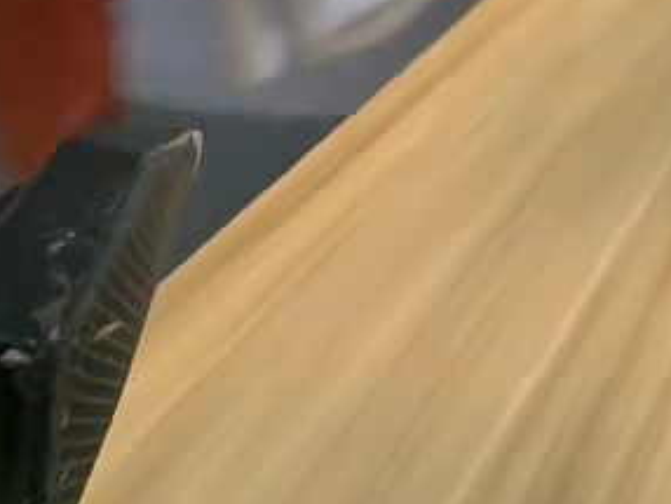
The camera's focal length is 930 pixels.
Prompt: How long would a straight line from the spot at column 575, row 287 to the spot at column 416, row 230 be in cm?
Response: 4.9

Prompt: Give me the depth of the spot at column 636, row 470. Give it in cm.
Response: 21.7

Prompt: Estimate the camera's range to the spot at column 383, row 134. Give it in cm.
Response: 29.8

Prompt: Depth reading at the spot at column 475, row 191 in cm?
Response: 27.9

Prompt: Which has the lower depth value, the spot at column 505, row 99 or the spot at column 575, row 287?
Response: spot at column 575, row 287

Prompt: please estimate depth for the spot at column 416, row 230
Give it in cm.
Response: 27.0

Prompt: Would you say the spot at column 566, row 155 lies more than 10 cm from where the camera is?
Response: Yes.

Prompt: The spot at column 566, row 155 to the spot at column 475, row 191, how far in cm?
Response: 3.4

